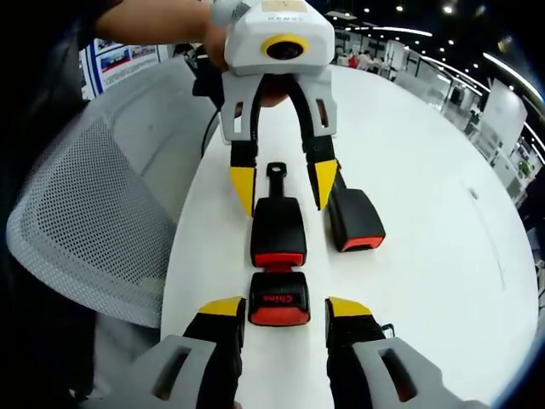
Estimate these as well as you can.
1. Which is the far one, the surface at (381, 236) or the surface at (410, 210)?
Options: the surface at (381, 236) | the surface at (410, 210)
the surface at (410, 210)
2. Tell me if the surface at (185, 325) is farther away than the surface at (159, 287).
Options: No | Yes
No
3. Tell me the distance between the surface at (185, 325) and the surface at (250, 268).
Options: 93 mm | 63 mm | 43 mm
93 mm
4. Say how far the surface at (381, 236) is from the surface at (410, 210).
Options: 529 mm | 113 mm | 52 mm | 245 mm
113 mm
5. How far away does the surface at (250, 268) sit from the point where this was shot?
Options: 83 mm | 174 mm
174 mm
